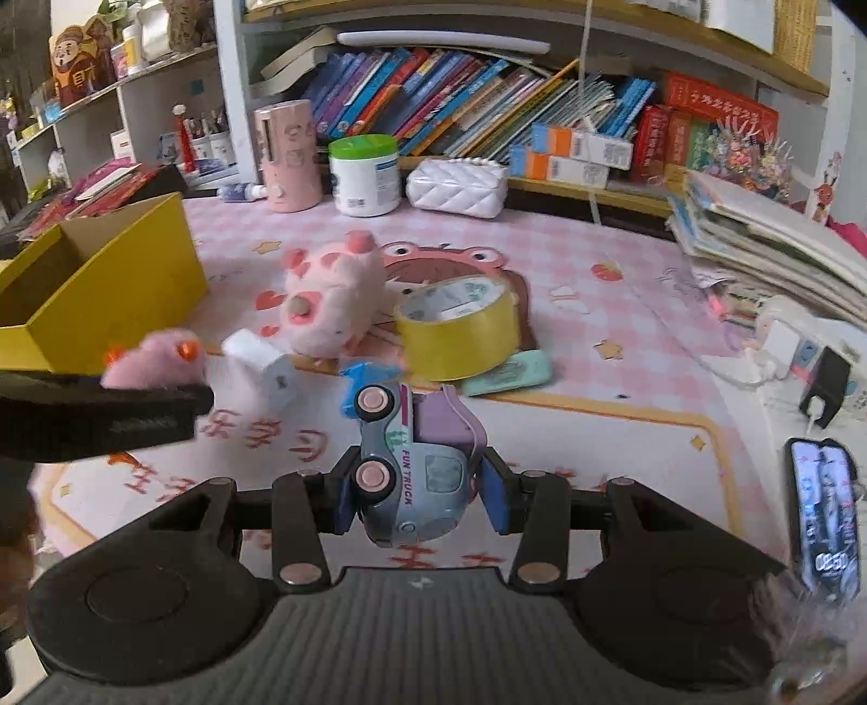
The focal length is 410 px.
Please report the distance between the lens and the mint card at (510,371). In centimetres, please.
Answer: 28.6 centimetres.
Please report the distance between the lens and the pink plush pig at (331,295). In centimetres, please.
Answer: 28.5 centimetres.
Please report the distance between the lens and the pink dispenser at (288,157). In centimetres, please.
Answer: 50.5 centimetres.
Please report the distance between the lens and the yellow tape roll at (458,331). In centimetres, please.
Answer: 26.5 centimetres.
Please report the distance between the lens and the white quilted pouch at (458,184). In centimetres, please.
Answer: 48.6 centimetres.
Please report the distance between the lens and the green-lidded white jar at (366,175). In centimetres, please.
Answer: 48.7 centimetres.
